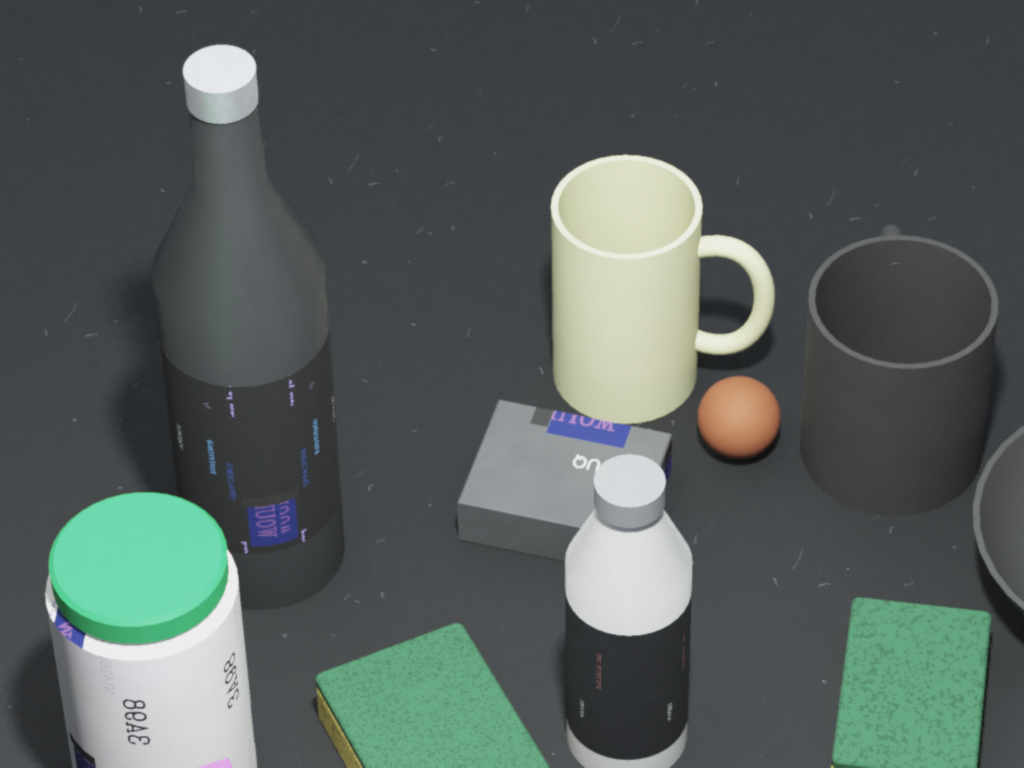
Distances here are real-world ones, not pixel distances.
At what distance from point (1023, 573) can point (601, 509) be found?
0.26 metres

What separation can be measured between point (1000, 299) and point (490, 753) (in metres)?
0.40

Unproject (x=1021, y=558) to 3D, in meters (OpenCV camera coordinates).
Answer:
(0.237, 0.081, 1.745)

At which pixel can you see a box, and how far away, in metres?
(544,476), 1.768 metres

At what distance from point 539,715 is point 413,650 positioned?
6.5 cm

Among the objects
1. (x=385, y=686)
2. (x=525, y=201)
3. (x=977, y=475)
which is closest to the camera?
(x=385, y=686)

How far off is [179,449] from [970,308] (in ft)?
1.25

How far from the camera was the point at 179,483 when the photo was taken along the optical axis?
1.72 meters

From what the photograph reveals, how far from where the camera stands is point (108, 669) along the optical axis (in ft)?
5.13

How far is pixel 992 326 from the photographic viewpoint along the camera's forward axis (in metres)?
1.73

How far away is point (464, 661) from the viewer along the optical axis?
1.69 m

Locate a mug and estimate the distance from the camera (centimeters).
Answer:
(637, 299), 176.8 centimeters

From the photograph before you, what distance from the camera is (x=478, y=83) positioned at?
2.00 meters

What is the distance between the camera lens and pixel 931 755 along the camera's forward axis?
1.65 metres

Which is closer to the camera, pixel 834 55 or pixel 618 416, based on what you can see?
pixel 618 416

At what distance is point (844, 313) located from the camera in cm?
179.6

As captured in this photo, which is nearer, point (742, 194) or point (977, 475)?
point (977, 475)

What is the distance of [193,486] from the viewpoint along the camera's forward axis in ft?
5.59

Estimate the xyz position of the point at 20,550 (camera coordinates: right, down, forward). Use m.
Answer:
(-0.233, 0.079, 1.778)
